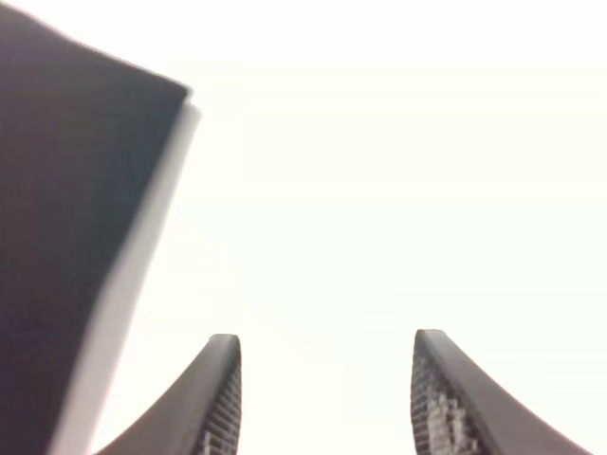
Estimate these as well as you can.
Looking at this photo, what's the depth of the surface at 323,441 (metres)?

0.193 metres.

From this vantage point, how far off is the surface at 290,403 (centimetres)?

19.0 centimetres.

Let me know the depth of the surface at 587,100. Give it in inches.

8.9 inches.

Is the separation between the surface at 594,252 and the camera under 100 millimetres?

No.

